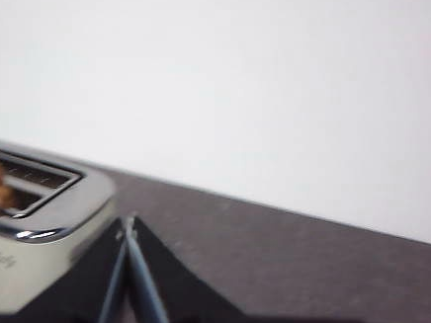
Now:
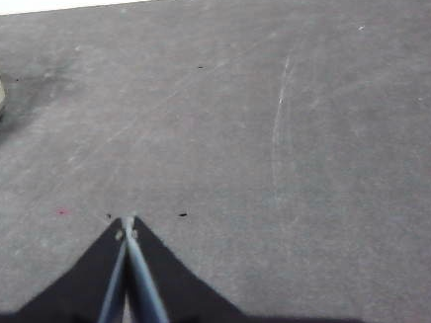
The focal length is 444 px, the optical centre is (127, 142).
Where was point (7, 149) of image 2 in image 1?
out of view
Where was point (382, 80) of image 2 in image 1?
out of view
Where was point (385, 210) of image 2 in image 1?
out of view
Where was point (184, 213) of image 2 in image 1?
out of view
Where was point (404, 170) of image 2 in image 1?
out of view
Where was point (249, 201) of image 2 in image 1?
out of view
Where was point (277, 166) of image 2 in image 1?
out of view
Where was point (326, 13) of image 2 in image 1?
[414, 291]
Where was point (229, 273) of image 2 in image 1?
out of view
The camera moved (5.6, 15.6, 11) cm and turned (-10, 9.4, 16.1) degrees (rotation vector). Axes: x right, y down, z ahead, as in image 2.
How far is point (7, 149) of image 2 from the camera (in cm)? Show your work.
In image 1: out of view, so can't triangulate
Depth ≈ 41.2 cm
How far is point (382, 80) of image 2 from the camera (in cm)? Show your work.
In image 1: out of view, so can't triangulate
Depth ≈ 41.6 cm
